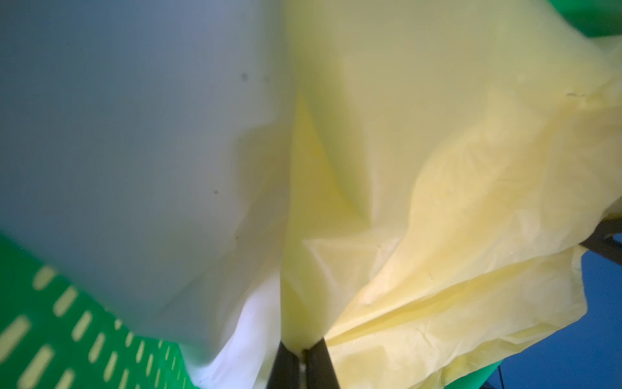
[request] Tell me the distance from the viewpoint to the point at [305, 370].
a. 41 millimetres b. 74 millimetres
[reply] b
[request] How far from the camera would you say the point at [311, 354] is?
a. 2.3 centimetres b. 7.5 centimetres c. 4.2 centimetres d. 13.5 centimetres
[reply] b
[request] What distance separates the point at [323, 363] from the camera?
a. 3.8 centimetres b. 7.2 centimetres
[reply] b
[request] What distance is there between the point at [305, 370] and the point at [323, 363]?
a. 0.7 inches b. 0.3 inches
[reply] b
